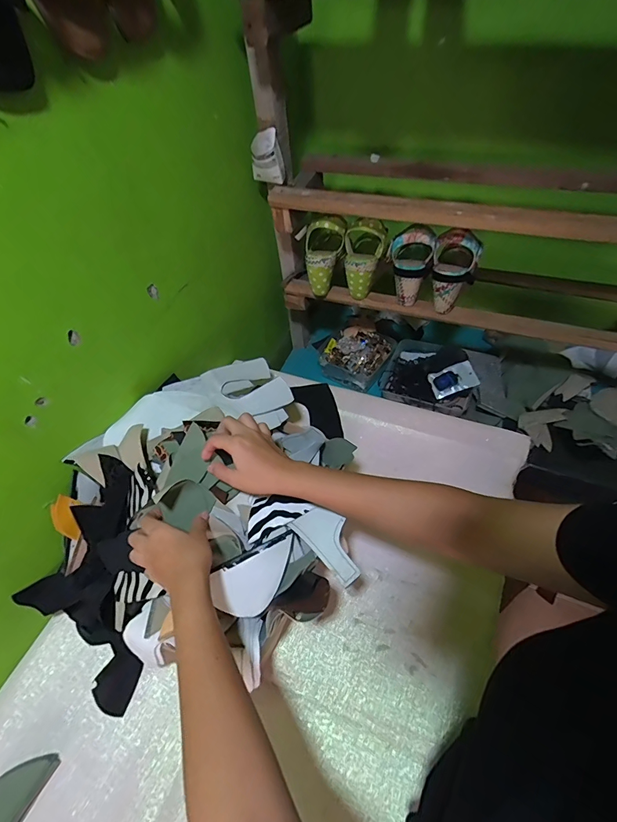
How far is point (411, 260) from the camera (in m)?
0.706
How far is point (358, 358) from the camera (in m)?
0.965
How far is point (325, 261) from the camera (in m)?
0.752
